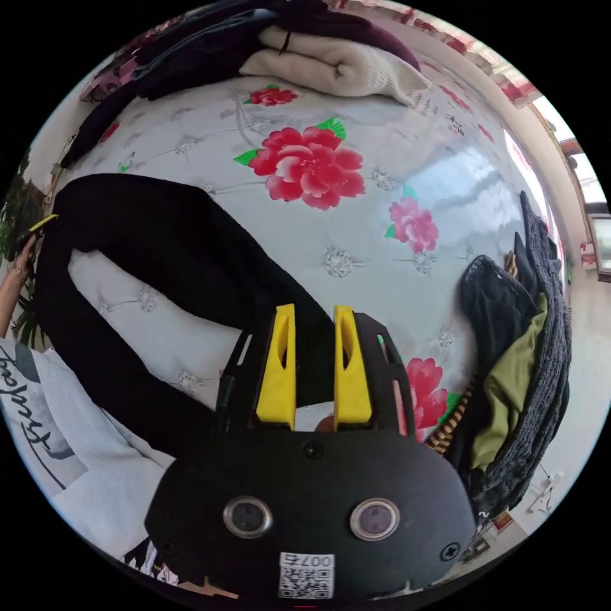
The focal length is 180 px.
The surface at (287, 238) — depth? Estimated at 21.5 centimetres.
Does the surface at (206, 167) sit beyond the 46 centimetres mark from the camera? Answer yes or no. no
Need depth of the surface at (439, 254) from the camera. That's 23.1 centimetres.
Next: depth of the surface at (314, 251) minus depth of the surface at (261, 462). 17.8 centimetres farther.
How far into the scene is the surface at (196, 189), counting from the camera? Estimated at 19.2 centimetres.
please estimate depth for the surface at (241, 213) It's 20.8 centimetres away.
